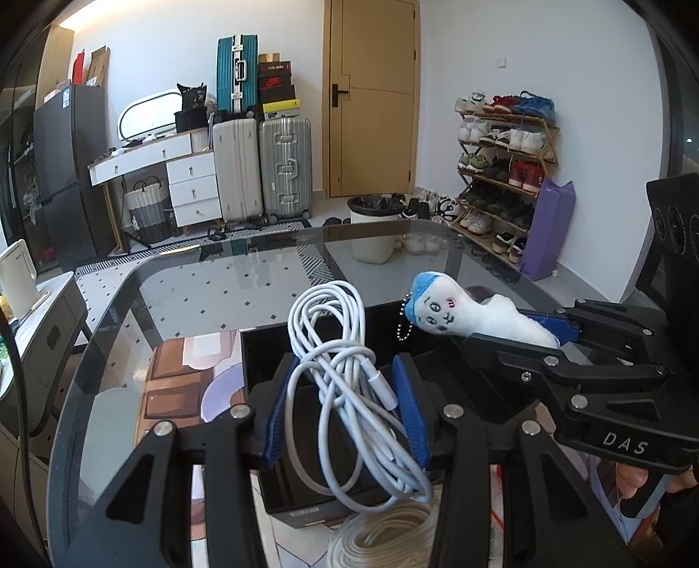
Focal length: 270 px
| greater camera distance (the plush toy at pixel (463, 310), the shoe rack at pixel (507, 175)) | The shoe rack |
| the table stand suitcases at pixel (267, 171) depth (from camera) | 1.6 m |
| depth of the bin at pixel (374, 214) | 1.1 m |
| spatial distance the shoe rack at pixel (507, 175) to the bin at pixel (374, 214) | 0.9 m |
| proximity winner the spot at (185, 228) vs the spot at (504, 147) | The spot at (504, 147) |
